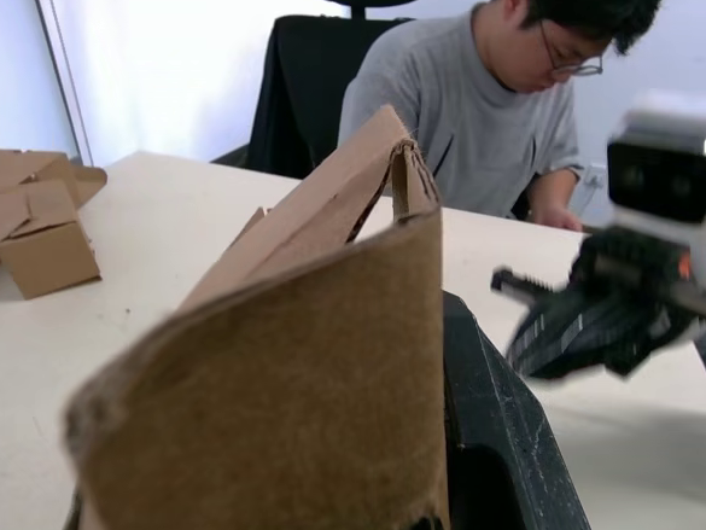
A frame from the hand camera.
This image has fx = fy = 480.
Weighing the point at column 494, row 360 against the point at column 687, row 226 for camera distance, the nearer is the point at column 494, row 360.
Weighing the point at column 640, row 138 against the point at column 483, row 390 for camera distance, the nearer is the point at column 483, row 390.
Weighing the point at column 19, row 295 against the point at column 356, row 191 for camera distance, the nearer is the point at column 356, row 191.
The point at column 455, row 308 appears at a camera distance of 8.5 centimetres.
